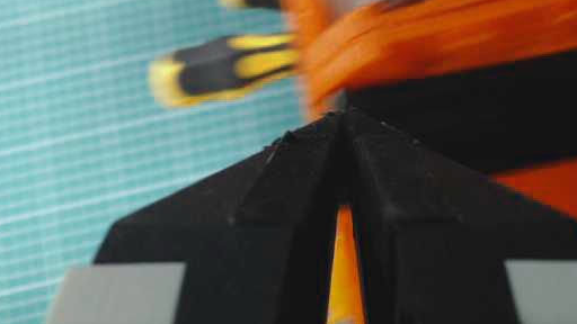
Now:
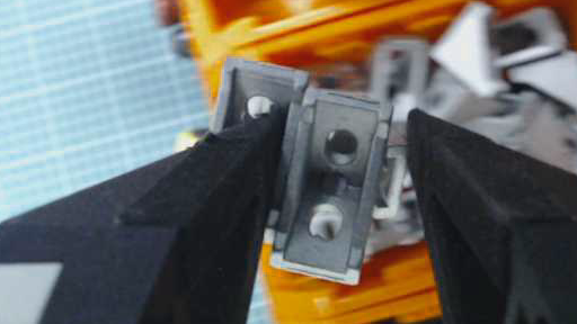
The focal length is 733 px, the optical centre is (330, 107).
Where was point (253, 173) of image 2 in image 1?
on the gripper
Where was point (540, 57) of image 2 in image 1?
out of view
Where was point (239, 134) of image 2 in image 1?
on the gripper
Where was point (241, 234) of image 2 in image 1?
on the gripper
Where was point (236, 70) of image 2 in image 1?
moved
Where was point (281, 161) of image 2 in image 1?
moved
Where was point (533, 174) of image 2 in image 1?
on the gripper
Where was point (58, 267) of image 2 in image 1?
on the gripper
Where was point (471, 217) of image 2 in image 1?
on the gripper
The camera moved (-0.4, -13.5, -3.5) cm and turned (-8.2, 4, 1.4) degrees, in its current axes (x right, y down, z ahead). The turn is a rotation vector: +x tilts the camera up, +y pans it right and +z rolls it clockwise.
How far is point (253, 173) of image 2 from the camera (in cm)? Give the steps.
Same point in image 1: it moves with the camera, so can't triangulate
Depth ≈ 12.7 cm
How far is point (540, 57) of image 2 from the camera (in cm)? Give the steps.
Same point in image 1: out of view, so can't triangulate
Depth ≈ 30.4 cm
